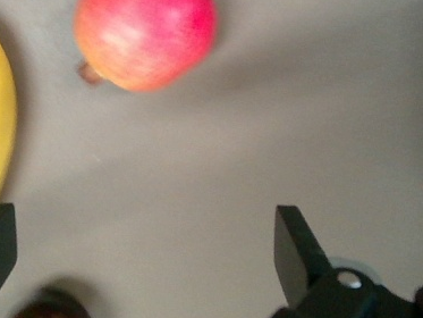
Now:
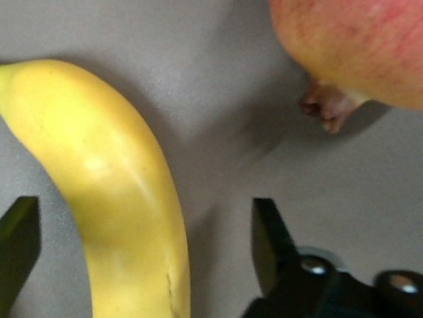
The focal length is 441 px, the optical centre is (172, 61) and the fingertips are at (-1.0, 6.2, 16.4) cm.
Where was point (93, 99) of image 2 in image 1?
out of view
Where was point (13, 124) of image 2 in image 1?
out of view
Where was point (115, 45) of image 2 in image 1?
[1, 0]
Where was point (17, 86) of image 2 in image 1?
out of view
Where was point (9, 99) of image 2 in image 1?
out of view
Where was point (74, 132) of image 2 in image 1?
out of view
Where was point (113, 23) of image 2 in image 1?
out of view
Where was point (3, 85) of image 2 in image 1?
out of view
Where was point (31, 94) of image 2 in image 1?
out of view
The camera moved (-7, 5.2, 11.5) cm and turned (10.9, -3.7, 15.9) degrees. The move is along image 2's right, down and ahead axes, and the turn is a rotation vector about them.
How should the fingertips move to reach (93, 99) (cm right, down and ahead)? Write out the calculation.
Match in image 1: out of view, so can't triangulate
Estimated depth ≈ 15.7 cm
Right of the camera = (x − centre x) × depth ÷ focal length = (93 − 172) × 15.7 ÷ 441 = -2.8 cm
Down from the camera = (y − centre y) × depth ÷ focal length = (99 − 61) × 15.7 ÷ 441 = 1.4 cm
From the fingertips = (right, down, depth) − fingertips = (-2.8, 1.4, 15.7) − (-1.0, 6.2, 16.4) = (-1.8, -4.8, -0.7) cm
Would closing now pinch that exact spot? no
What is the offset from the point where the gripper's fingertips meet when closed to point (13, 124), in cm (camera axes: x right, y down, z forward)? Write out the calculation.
Match in image 1: out of view, so can't triangulate
Estimated depth ≈ 16.5 cm
Right of the camera = (x − centre x) × depth ÷ focal length = (13 − 172) × 16.5 ÷ 441 = -5.9 cm
Down from the camera = (y − centre y) × depth ÷ focal length = (124 − 61) × 16.5 ÷ 441 = 2.4 cm
From the fingertips = (right, down, depth) − fingertips = (-5.9, 2.4, 16.5) − (-1.0, 6.2, 16.4) = (-4.9, -3.8, 0.1) cm
Would closing now pinch that exact spot? no
